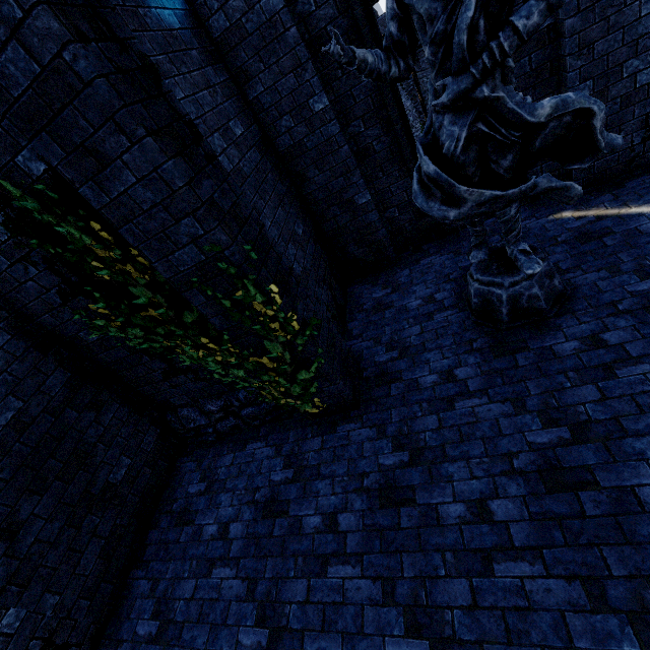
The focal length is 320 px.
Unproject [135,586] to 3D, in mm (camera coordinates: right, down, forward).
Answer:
(-2384, 3291, 4090)

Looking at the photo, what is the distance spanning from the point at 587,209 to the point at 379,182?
10.1 feet

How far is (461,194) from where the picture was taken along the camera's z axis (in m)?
3.10

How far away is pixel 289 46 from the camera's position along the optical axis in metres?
4.14

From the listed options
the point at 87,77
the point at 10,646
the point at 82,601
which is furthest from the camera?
the point at 82,601

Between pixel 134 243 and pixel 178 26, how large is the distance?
2.79 meters

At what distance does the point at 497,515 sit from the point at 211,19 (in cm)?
627

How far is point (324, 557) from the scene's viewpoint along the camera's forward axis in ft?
10.6

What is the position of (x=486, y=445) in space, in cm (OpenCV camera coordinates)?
(161, 119, 322)

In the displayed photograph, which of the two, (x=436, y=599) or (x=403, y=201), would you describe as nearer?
(x=436, y=599)

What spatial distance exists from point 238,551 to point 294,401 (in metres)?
1.79

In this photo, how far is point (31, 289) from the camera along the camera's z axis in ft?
12.1

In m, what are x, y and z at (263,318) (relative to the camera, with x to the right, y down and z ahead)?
(-0.59, -0.06, 3.13)

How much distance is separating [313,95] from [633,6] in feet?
12.3

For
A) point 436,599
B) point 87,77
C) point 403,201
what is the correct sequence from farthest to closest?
point 403,201, point 436,599, point 87,77

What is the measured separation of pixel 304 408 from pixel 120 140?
3313 millimetres

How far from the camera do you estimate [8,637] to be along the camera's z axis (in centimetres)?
319

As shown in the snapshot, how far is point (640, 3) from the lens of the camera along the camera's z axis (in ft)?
11.9

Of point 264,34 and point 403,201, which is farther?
point 403,201

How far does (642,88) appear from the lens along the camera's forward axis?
4.14 m

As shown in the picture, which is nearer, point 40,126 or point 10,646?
point 40,126

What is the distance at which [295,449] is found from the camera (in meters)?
4.34

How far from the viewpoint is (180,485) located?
4926mm
